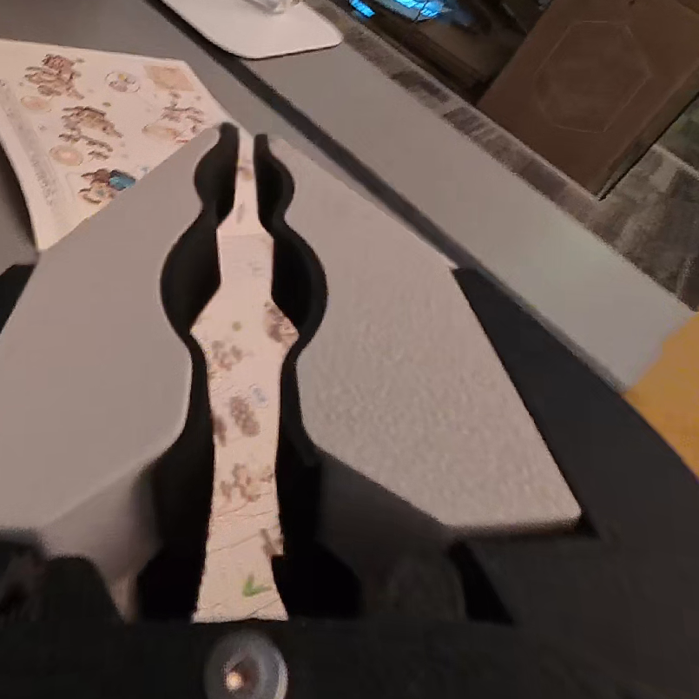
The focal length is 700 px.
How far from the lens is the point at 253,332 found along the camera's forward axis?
291mm

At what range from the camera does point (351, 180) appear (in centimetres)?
41.7

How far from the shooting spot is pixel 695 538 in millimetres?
73

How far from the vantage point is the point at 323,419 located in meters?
0.078

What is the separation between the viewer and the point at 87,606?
2.42 inches

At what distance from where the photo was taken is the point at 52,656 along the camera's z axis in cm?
5.5

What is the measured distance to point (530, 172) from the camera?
2574 mm
